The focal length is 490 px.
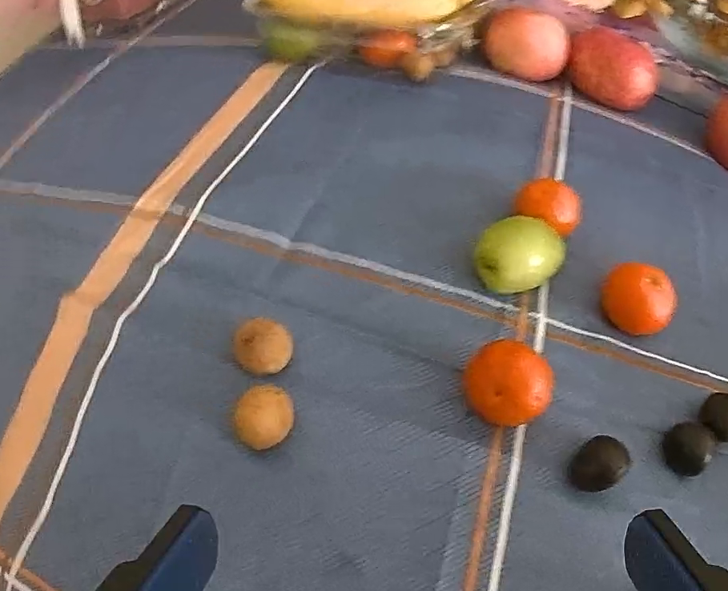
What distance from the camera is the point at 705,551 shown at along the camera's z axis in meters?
0.162

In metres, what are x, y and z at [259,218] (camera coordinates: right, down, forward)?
(-0.059, -0.044, 0.272)

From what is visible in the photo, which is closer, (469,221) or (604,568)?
(604,568)

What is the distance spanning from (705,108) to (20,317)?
0.580 m

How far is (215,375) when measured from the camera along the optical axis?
0.216m

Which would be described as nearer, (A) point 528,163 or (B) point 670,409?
(B) point 670,409

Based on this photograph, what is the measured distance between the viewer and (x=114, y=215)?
10.94 inches

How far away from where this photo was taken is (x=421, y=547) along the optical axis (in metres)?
0.172

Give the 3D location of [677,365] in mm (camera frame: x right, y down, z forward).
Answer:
(165, 33, 220)

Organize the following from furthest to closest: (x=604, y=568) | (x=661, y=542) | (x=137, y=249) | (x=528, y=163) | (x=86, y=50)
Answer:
(x=86, y=50)
(x=528, y=163)
(x=137, y=249)
(x=604, y=568)
(x=661, y=542)

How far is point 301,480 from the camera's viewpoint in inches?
7.42

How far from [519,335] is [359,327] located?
7.7 centimetres

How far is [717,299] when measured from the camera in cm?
24.4

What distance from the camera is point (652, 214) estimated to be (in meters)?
0.282

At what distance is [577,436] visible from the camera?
0.199 metres

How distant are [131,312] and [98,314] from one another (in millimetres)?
21

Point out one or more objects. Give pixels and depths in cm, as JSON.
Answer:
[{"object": "counter", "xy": [329, 563], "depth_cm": 16.9}, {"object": "green apple", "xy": [517, 255], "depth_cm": 22.2}]

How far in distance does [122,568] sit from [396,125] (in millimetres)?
308
